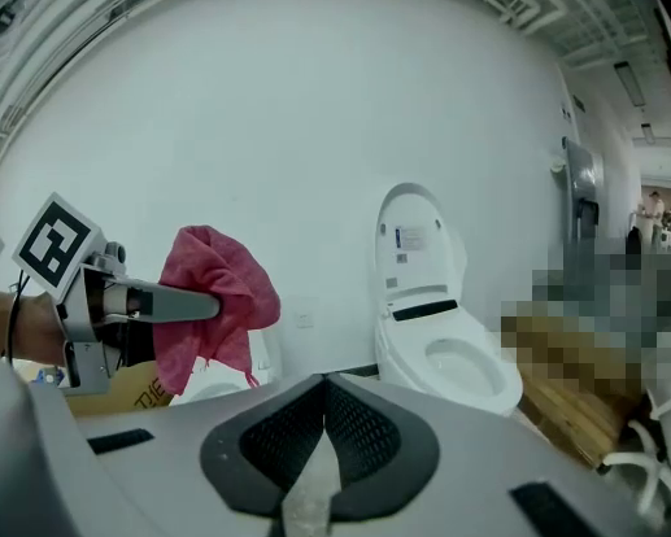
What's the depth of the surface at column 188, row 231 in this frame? roughly 162 mm
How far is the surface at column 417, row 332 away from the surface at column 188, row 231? roughly 735 mm
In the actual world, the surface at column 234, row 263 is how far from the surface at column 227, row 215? roughly 735 mm
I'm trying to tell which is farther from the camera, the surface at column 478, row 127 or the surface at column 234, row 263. the surface at column 478, row 127
